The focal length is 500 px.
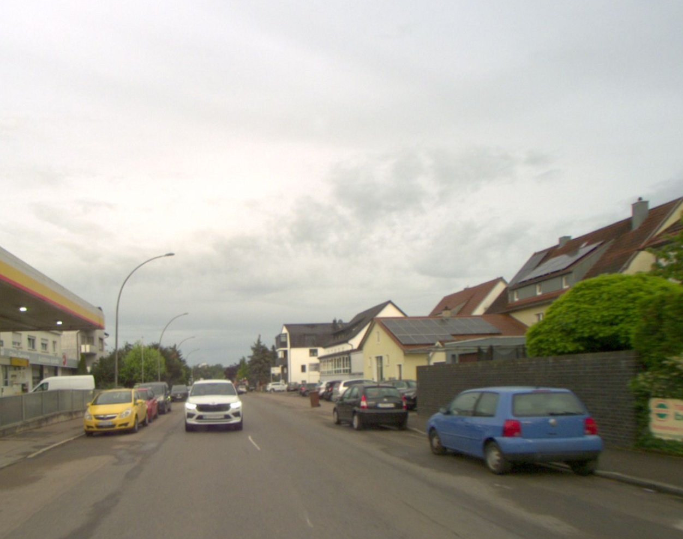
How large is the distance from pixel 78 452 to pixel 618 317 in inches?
540

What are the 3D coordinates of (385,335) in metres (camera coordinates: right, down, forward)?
(3.08, 5.31, 40.93)

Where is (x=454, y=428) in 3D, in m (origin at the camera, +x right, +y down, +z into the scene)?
(2.08, 3.06, 9.97)

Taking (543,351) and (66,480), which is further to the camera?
(543,351)

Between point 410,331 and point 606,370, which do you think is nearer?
point 606,370

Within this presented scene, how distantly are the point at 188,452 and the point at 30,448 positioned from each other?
478 centimetres

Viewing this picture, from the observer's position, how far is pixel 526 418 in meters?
8.85

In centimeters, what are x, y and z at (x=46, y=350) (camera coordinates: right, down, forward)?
(-2795, 696, 4188)

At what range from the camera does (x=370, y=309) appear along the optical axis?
80711 mm

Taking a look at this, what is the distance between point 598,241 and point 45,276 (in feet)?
126

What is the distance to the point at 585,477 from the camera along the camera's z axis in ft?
28.6

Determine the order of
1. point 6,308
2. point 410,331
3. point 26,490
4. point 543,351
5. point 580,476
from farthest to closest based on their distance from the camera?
point 410,331, point 6,308, point 543,351, point 580,476, point 26,490

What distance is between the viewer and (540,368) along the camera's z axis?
13.6 meters

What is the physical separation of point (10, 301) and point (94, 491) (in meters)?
15.1

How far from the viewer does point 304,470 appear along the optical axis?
29.6 feet

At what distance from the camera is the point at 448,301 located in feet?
222

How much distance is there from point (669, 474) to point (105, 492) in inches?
360

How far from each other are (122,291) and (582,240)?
115 ft

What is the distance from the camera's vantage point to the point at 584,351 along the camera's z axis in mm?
14618

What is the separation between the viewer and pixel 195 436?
45.2 feet

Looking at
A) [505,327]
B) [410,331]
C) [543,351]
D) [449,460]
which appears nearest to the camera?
[449,460]

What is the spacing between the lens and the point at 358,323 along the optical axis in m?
76.1

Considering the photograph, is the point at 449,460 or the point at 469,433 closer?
the point at 469,433
